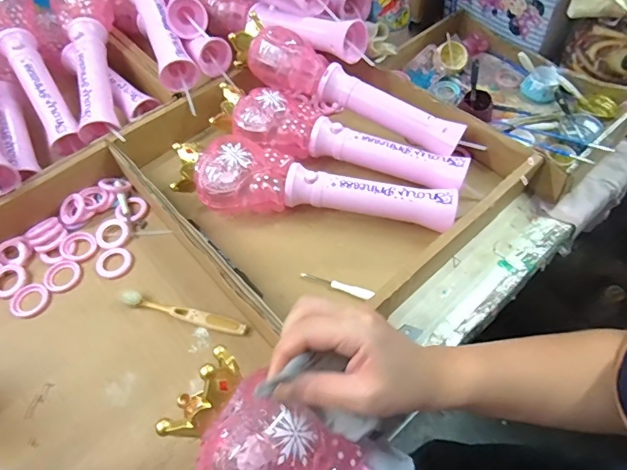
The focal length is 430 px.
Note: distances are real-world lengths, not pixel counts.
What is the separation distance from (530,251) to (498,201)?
3.00 inches

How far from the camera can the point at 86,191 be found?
0.519m

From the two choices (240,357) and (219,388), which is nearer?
(219,388)

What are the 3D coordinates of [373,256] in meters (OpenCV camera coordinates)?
(0.065, 0.023, 0.462)

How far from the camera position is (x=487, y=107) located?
22.03 inches

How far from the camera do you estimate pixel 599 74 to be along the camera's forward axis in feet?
1.821

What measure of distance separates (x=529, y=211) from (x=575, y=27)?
0.881 feet

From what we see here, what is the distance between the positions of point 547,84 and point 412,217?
298mm

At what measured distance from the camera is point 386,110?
0.516 meters

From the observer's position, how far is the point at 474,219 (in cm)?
42.7

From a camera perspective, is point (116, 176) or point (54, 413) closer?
point (54, 413)

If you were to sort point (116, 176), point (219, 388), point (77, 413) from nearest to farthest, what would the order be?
point (219, 388)
point (77, 413)
point (116, 176)

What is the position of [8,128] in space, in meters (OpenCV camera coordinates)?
(-0.386, -0.135, 0.545)

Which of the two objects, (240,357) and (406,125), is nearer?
(240,357)

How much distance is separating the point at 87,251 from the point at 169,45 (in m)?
0.274

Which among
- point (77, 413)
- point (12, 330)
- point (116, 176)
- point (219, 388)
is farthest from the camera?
point (116, 176)

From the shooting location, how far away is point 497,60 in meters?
0.647

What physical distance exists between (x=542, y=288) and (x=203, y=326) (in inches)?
31.73

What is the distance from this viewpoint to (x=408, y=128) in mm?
512

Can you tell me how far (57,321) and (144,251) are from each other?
11.0 centimetres

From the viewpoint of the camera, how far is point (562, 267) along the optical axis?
0.887m

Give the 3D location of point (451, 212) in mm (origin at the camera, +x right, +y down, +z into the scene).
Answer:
(143, -23, 446)

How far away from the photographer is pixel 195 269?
47.3 cm
